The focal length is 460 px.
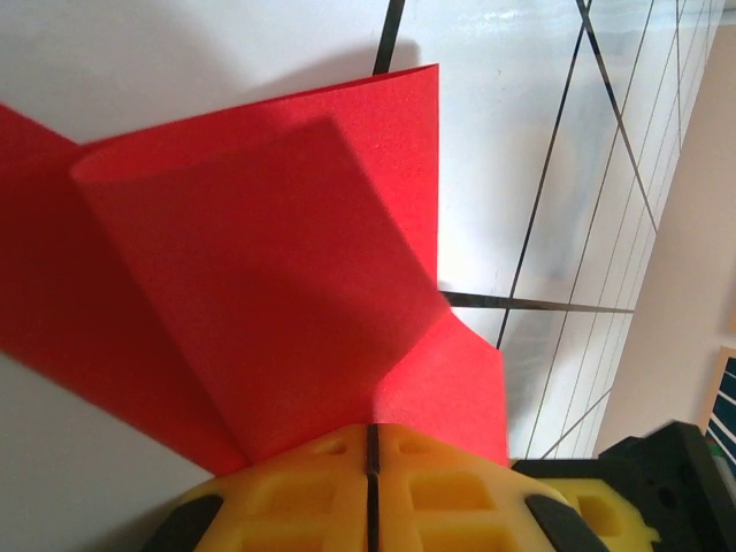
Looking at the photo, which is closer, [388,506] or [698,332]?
[388,506]

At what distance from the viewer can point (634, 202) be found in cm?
34.1

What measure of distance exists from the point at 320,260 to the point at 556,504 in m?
0.049

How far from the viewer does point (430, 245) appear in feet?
0.322

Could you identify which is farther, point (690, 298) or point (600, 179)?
point (690, 298)

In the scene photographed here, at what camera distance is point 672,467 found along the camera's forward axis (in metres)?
0.142

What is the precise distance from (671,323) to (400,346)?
639 mm

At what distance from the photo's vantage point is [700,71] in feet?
1.664

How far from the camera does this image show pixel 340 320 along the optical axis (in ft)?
0.263

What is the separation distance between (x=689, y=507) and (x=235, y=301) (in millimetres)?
150

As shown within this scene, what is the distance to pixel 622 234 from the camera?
1.091 ft

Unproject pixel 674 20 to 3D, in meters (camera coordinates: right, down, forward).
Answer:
(0.199, -0.167, 0.291)

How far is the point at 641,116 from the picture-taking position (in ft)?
0.920

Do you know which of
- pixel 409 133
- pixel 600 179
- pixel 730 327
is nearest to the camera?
pixel 409 133

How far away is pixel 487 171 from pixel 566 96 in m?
0.063

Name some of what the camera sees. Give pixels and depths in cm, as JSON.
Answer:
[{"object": "paper", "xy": [266, 265], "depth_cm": 6.4}]

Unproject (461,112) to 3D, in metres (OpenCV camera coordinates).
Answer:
(0.021, -0.037, 0.101)

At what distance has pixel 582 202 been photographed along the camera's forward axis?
0.694 ft
